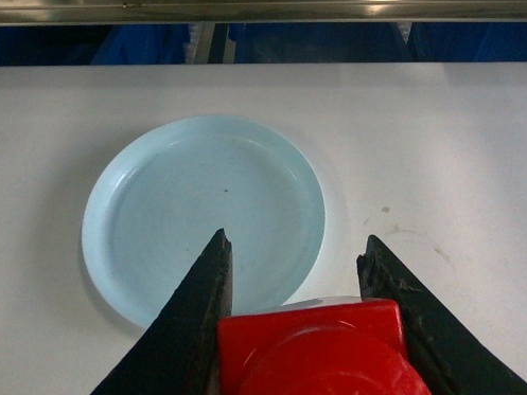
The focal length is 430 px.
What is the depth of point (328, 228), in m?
0.34
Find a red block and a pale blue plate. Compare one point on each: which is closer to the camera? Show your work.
Red block: at (318, 353), depth: about 6.3 cm
Pale blue plate: at (197, 194), depth: about 35.3 cm
Comparison: 6.3 < 35.3
Closer: red block
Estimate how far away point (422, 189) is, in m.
0.36
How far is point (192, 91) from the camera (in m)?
0.43
